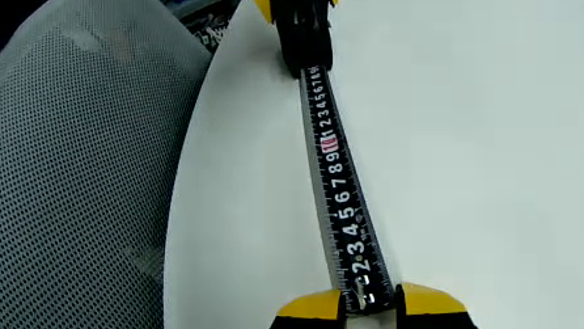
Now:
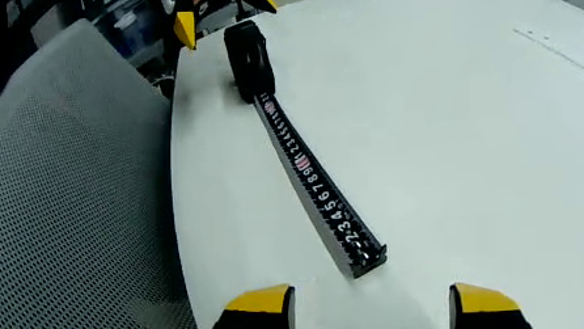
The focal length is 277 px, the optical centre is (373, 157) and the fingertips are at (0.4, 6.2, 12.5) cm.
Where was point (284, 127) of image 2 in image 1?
[325, 107]
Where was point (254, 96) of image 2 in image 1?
[301, 68]
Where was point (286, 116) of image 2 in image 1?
[332, 93]
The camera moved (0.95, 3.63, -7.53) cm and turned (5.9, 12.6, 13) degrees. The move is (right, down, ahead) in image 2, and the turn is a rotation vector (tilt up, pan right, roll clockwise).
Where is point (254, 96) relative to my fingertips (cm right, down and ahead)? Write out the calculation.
Match in image 1: (301, 68)
Lens distortion: too large to triangulate
Estimated depth ≈ 29.3 cm
Right of the camera ≈ -13.7 cm
Down from the camera ≈ -7.0 cm
Offset = (right, down, depth) - fingertips = (-13.7, -7.0, 29.3) - (0.4, 6.2, 12.5) = (-14.1, -13.2, 16.8) cm
Between the fingers? no
